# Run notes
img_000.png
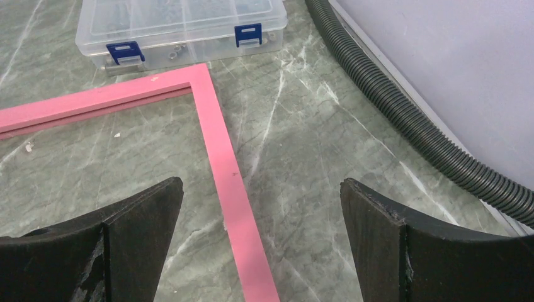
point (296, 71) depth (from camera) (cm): 29.0
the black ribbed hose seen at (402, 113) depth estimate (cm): 23.8
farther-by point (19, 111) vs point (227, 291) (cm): 5.4
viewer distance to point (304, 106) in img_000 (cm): 26.7
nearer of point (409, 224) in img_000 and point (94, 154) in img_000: point (409, 224) in img_000
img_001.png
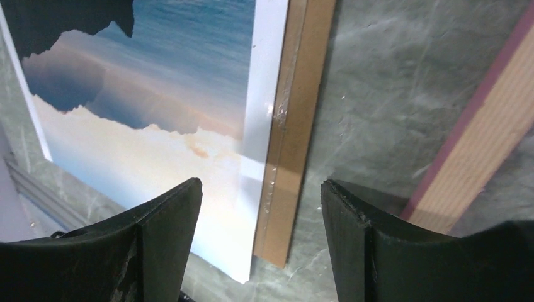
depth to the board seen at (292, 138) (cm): 15.1
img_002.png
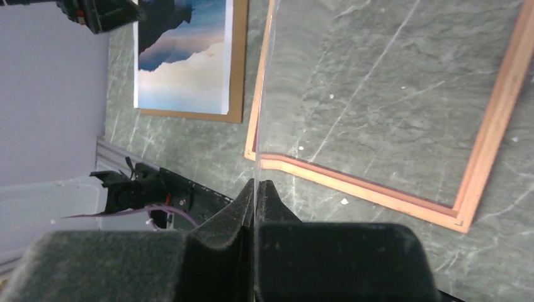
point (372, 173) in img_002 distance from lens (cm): 39.1
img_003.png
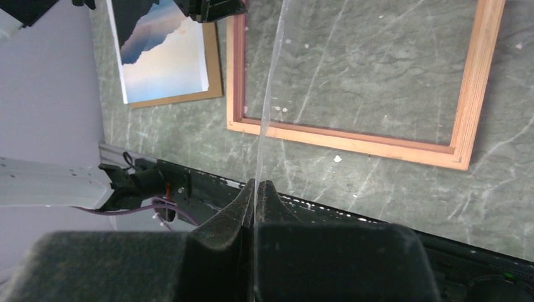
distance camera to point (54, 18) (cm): 64.0
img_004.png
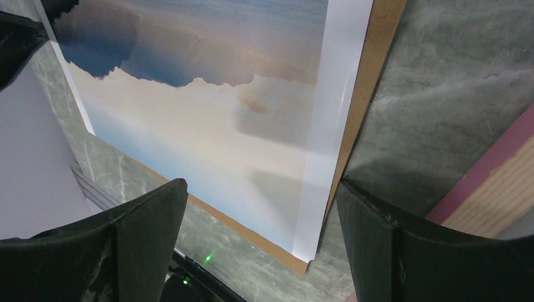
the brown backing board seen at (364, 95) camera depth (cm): 11.8
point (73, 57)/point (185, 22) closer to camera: point (185, 22)
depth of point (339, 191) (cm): 13.8
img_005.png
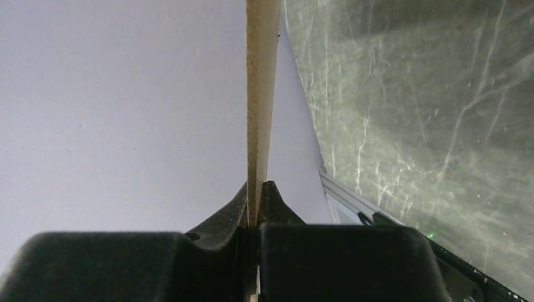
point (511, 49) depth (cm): 21.1
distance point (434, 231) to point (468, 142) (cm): 16.9
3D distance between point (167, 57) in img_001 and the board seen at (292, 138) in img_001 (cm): 9.4
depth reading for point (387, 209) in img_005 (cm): 48.1
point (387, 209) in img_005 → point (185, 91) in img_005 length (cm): 42.7
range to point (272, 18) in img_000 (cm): 27.2
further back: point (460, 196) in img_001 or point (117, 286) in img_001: point (460, 196) in img_001
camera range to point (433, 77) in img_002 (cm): 34.1
